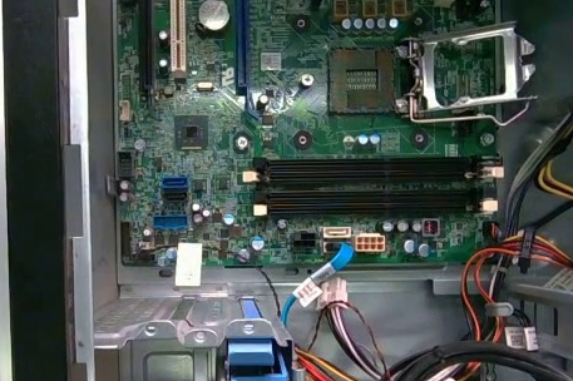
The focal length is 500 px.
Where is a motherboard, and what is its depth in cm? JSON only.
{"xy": [273, 146], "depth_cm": 31.9}
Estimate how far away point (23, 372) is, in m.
0.17
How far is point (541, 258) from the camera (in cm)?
28.0
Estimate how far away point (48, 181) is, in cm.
16.7
